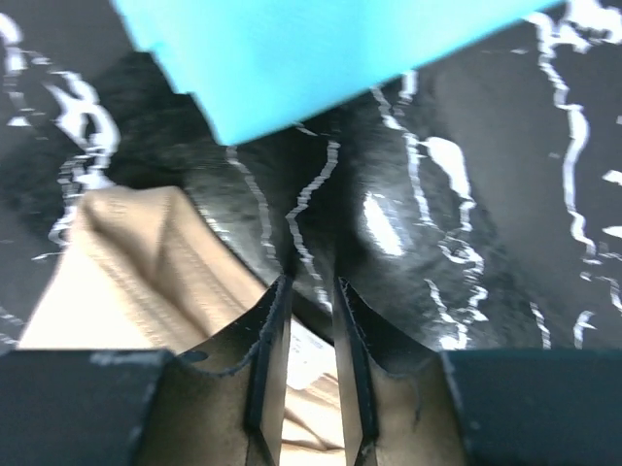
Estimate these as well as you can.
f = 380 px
(1) To place the tan cloth near 146,279 at the white care label near 312,354, which direction across the image would it travel, left or right?
Solution: right
(2) When the white care label near 312,354 is moved to the tan cloth near 146,279, is the motion up or down in the image?
Solution: up
